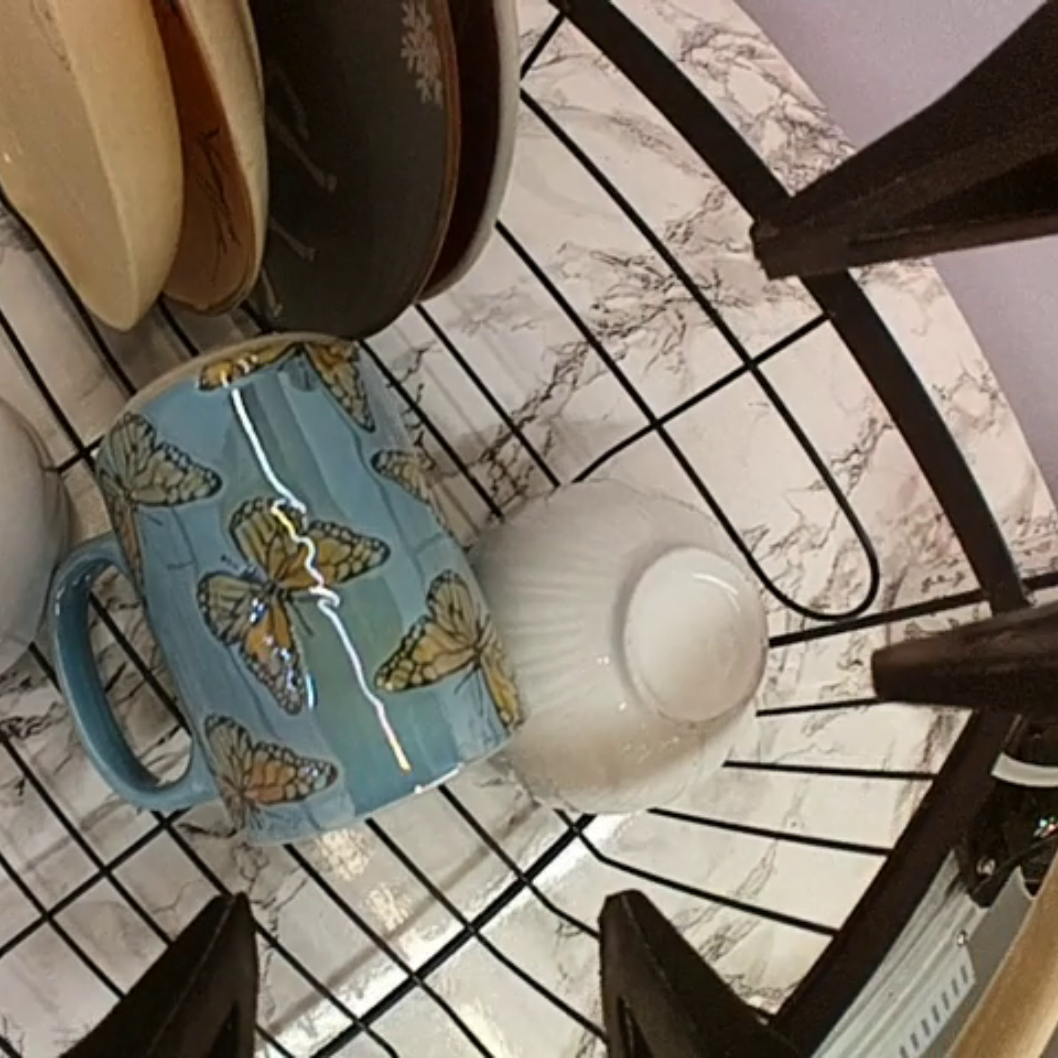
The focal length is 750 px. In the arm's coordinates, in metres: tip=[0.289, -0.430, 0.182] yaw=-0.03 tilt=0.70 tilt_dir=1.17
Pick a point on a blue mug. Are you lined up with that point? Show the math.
Blue mug: at (327, 638)
Where the gripper would land if lowered vertically: (337, 846)
Error right in the picture ≈ -0.003 m
Error up in the picture ≈ 0.048 m
Picture right, in the arm's axes = (cos(yaw), sin(yaw)) = (cos(-0.03), sin(-0.03)) = (1.000, -0.030)
Picture up, in the arm's axes = (-sin(yaw), cos(yaw)) = (0.030, 1.000)
Move = error right * picture right + error up * picture up = -0.003 * (1.000, -0.030) + 0.048 * (0.030, 1.000) = (-0.002, 0.048) m
New position = tip + move = (0.289, -0.430) + (-0.002, 0.048) = (0.287, -0.382) m
Distance to move = sqrt((-0.002)^2 + 0.048^2) = 0.048 m
Lined up (within 0.02 m)? 0.048 >= 0.02, so no
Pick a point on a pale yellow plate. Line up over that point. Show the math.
Pale yellow plate: at (95, 98)
Where the gripper would land if lowered vertically: (337, 846)
Error right in the picture ≈ -0.059 m
Error up in the picture ≈ 0.135 m
Picture right, in the arm's axes = (cos(yaw), sin(yaw)) = (cos(-0.03), sin(-0.03)) = (1.000, -0.030)
Picture up, in the arm's axes = (-sin(yaw), cos(yaw)) = (0.030, 1.000)
Move = error right * picture right + error up * picture up = -0.059 * (1.000, -0.030) + 0.135 * (0.030, 1.000) = (-0.055, 0.137) m
New position = tip + move = (0.289, -0.430) + (-0.055, 0.137) = (0.234, -0.293) m
Distance to move = sqrt((-0.055)^2 + 0.137^2) = 0.148 m
Lined up before the move (within 0.02 m)? 0.148 >= 0.02, so no
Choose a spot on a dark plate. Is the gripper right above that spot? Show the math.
Dark plate: at (360, 71)
Where the gripper would land if lowered vertically: (337, 846)
Error right in the picture ≈ -0.007 m (as if seen from straight overhead; perspective puts the point's pixel right of the landing spot)
Error up in the picture ≈ 0.169 m
Picture right, in the arm's axes = (cos(yaw), sin(yaw)) = (cos(-0.03), sin(-0.03)) = (1.000, -0.030)
Picture up, in the arm's axes = (-sin(yaw), cos(yaw)) = (0.030, 1.000)
Move = error right * picture right + error up * picture up = -0.007 * (1.000, -0.030) + 0.169 * (0.030, 1.000) = (-0.002, 0.169) m
New position = tip + move = (0.289, -0.430) + (-0.002, 0.169) = (0.287, -0.261) m
Distance to move = sqrt((-0.002)^2 + 0.169^2) = 0.169 m
Lined up (within 0.02 m)? 0.169 >= 0.02, so no
